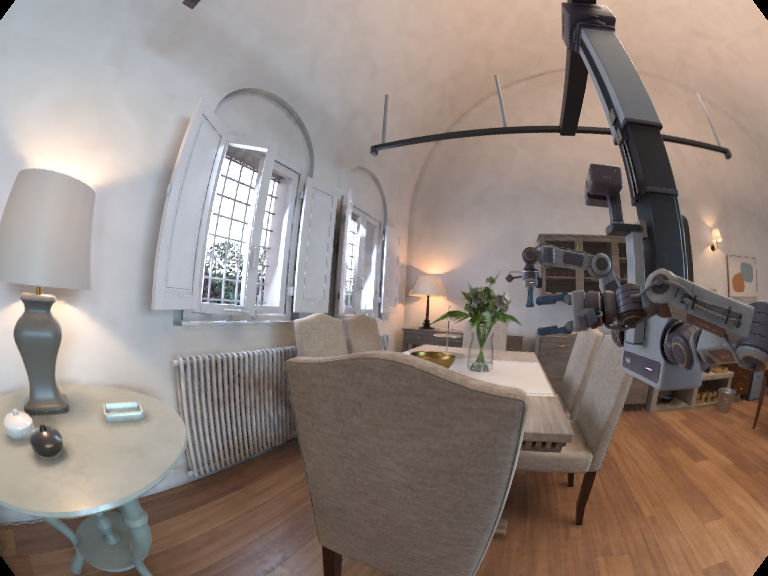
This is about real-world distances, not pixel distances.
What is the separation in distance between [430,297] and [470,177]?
1.851 meters

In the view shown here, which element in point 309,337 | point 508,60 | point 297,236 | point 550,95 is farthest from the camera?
point 550,95

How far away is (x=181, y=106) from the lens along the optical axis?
1.052 m

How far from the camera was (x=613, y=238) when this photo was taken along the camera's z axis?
101.27 inches

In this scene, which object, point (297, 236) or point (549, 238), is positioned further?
point (549, 238)

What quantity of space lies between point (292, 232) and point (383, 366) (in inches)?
70.98

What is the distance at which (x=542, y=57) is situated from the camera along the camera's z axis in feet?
9.533

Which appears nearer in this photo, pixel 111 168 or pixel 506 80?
pixel 111 168

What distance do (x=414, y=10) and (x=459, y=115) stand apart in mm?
2092

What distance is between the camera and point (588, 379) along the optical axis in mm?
1406

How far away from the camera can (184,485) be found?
1.055 metres

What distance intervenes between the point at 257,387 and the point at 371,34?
323.1cm

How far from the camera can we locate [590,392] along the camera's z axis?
120.7cm

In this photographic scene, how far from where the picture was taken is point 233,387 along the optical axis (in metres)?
1.473

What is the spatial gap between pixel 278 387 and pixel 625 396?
2.018 metres

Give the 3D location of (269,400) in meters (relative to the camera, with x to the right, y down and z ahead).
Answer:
(-0.766, 0.753, 1.679)

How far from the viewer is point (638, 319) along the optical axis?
0.335 meters

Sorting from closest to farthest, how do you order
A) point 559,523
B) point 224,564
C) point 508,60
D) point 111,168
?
1. point 224,564
2. point 111,168
3. point 559,523
4. point 508,60

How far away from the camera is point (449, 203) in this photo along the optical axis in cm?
387.9

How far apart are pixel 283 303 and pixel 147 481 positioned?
1665 millimetres

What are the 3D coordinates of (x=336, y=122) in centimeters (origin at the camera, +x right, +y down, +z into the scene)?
(-44.7, -155.8, 231.7)

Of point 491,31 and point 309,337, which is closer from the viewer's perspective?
point 309,337

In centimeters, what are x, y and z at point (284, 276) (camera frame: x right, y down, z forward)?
(-73.5, -8.5, 199.5)
